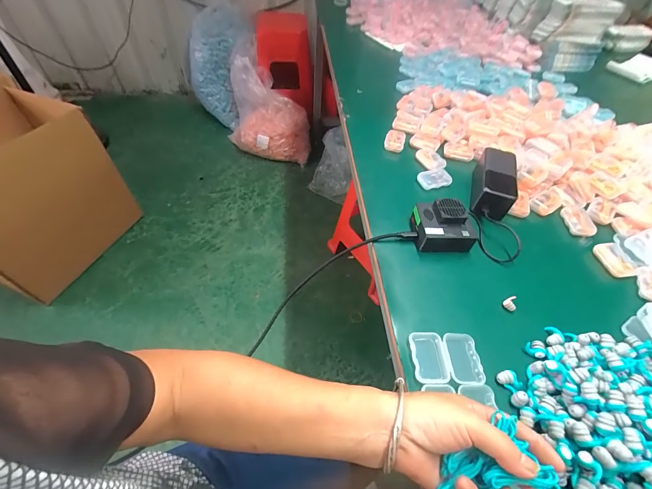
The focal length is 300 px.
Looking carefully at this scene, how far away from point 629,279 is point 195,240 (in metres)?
1.382

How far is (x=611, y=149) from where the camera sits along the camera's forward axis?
1.876 feet

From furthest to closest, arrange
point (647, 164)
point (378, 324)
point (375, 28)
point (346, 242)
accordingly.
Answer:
1. point (346, 242)
2. point (378, 324)
3. point (375, 28)
4. point (647, 164)

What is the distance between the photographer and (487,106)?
0.645m

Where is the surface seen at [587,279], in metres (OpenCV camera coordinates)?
(0.379, 0.051, 0.440)

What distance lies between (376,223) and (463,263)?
0.177m

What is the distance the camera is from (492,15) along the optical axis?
1.016 metres

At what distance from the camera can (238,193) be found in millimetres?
1585

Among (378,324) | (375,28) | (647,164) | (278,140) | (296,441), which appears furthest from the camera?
(278,140)

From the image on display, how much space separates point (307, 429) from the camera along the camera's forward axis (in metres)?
0.247

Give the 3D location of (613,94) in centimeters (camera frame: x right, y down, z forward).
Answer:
(79.9, -41.5, 84.4)

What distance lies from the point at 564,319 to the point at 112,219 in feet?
5.403

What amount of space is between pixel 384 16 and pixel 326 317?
40.03 inches

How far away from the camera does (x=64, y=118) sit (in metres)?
1.161

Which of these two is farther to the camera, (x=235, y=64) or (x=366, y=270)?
(x=235, y=64)

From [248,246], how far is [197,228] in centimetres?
27.3

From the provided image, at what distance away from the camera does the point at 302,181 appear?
64.07 inches

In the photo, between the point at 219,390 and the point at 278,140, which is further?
the point at 278,140

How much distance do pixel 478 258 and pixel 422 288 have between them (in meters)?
0.107

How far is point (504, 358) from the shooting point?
1.163 ft

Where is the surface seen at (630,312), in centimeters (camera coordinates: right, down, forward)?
(40.1, 9.0, 40.1)

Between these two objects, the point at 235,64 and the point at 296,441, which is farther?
the point at 235,64

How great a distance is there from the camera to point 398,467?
0.762ft
